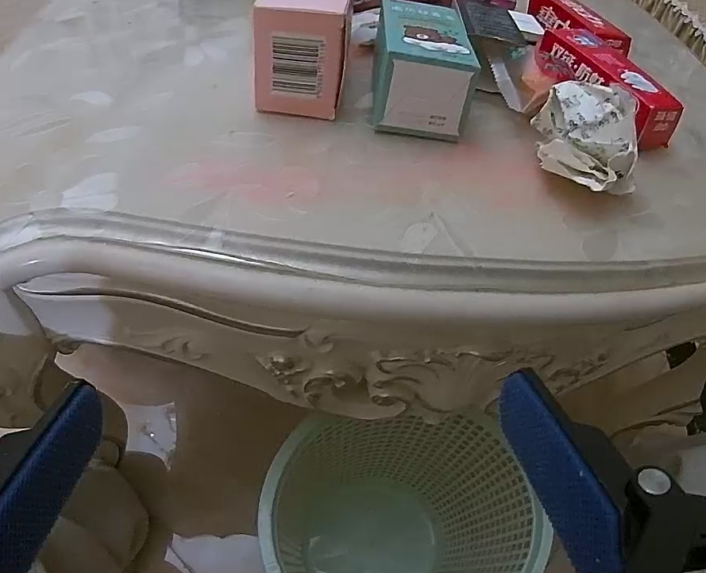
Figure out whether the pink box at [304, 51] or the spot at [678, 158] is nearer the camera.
the pink box at [304, 51]
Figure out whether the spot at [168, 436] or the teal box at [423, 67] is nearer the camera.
the teal box at [423, 67]
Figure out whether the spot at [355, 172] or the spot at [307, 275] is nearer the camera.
the spot at [307, 275]
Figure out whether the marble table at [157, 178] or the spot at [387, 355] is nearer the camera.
the marble table at [157, 178]
